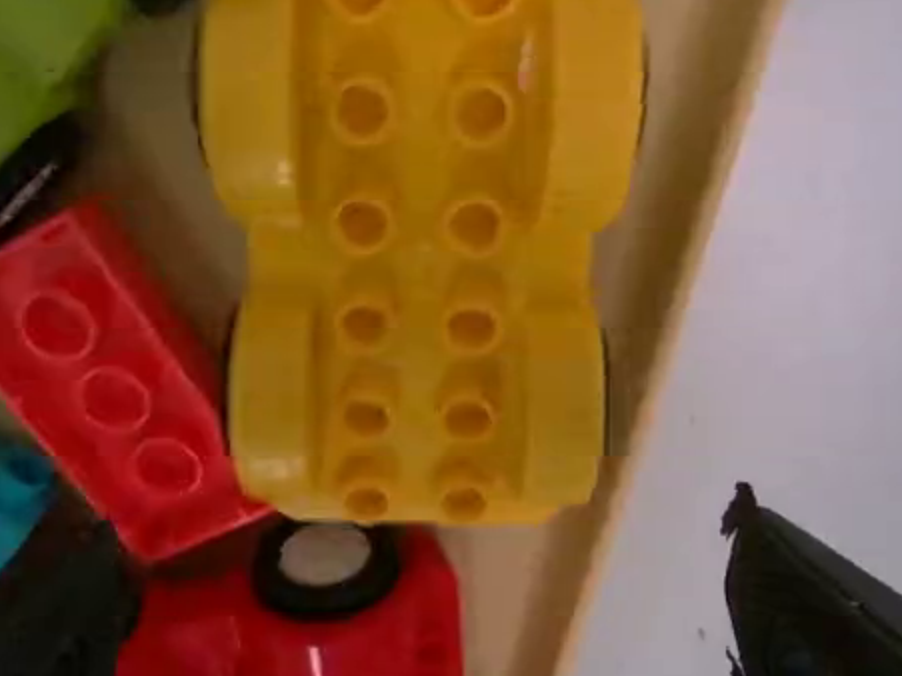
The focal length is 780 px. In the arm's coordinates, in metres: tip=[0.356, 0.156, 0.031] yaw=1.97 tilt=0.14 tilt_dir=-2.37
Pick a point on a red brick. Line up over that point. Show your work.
Red brick: pixel (107, 387)
Spot straight below the gripper: (435, 434)
Offset right in the image ≈ -0.057 m
Offset up in the image ≈ 0.002 m
Image right, in the arm's axes = (cos(yaw), sin(yaw)) = (cos(1.97), sin(1.97)) = (-0.389, 0.921)
Image up, in the arm's axes = (-sin(yaw), cos(yaw)) = (-0.921, -0.389)
Move = offset right × image right + offset up × image up = -0.057 × (-0.389, 0.921) + 0.002 × (-0.921, -0.389) = (0.020, -0.053) m
Target = tip + move = (0.356, 0.156) + (0.020, -0.053) = (0.376, 0.103) m
Distance to move = √(0.020² + (-0.053)²) = 0.057 m
Lined up already (within 0.02 m)? 0.057 ≥ 0.02, so no
